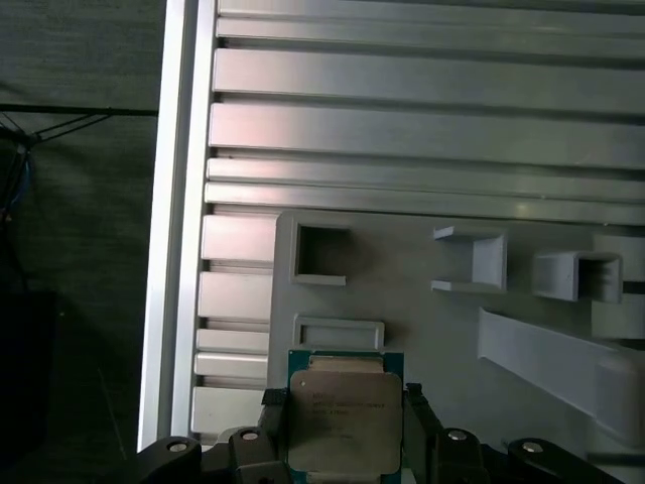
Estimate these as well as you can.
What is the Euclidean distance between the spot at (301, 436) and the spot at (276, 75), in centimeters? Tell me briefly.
Somewhere around 23.7cm.
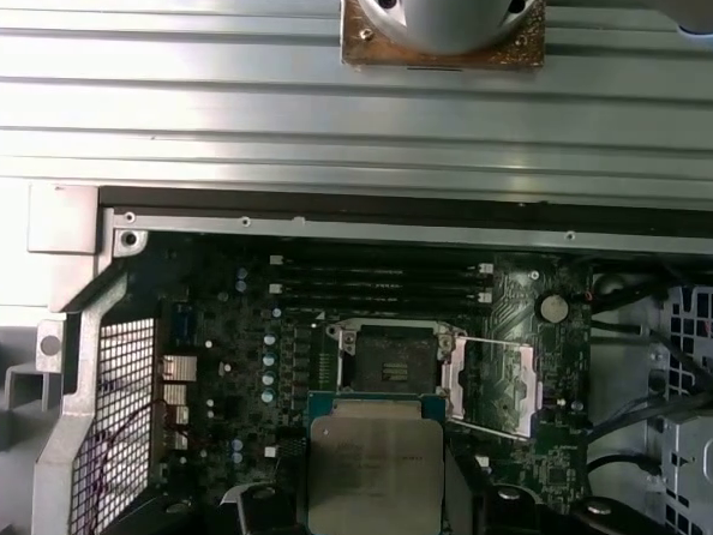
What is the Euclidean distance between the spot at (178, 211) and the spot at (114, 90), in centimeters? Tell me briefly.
Somewhere around 24.3cm.
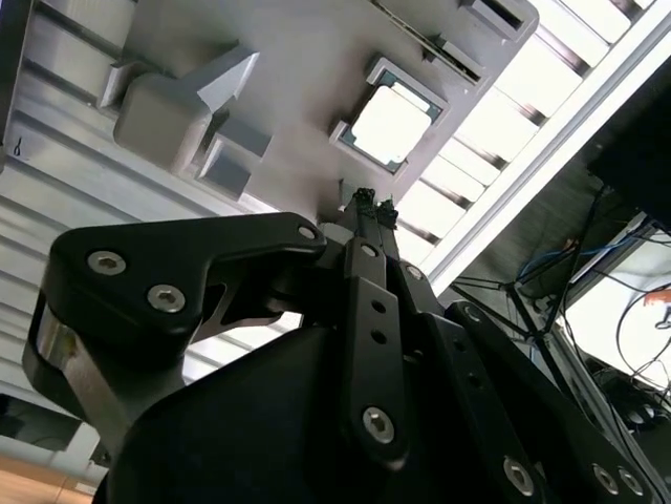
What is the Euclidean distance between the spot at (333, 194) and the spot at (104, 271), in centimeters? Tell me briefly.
Somewhere around 25.7cm.
